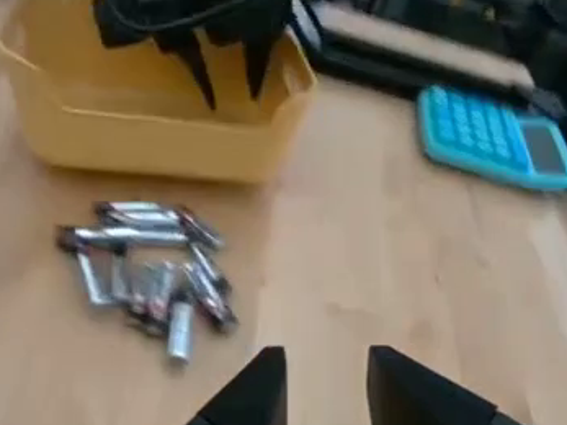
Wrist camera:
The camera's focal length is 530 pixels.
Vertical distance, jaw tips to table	17.8 centimetres
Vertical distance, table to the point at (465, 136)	2.9 centimetres
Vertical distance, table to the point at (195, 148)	4.1 centimetres
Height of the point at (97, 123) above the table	5.2 centimetres
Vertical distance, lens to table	26.8 centimetres
